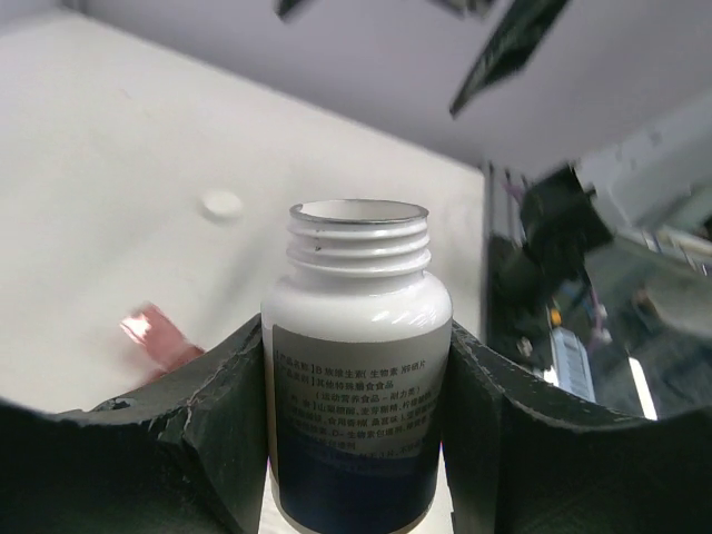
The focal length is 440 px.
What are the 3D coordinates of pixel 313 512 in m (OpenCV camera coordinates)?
(-0.011, 0.059, 0.107)

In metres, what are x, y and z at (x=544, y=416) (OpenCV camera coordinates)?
(0.028, 0.022, 0.066)

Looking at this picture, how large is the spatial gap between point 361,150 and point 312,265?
56.2 centimetres

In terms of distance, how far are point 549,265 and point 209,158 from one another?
0.40 m

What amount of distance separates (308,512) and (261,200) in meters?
0.42

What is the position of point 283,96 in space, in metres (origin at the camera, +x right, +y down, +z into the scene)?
(-0.115, -0.275, 0.682)

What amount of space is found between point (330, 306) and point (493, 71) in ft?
0.56

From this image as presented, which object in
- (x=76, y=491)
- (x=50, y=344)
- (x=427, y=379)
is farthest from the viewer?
(x=50, y=344)

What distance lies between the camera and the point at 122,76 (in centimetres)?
59.1

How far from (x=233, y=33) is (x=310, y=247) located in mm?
718

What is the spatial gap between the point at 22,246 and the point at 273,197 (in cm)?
24.0

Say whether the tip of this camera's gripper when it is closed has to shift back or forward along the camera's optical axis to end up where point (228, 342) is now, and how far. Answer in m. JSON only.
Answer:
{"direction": "back", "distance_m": 0.035}

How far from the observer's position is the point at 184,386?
0.09m

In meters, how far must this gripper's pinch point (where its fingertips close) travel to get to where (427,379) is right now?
0.05

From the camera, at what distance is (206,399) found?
0.08 m

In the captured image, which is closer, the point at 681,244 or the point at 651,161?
the point at 651,161

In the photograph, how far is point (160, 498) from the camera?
0.06 m

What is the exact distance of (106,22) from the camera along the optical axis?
717mm

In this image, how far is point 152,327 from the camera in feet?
1.01

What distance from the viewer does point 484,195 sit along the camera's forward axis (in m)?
0.65

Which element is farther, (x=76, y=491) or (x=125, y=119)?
(x=125, y=119)

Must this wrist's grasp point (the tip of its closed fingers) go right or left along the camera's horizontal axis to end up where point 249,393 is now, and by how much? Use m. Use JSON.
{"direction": "left", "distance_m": 0.026}

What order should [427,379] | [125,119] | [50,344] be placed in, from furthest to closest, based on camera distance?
[125,119]
[50,344]
[427,379]

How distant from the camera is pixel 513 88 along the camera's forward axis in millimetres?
649

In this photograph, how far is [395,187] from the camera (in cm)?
59.3

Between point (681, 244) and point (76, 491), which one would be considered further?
point (681, 244)

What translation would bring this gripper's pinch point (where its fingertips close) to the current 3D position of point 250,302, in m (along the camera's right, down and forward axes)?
(-0.095, 0.009, 0.241)
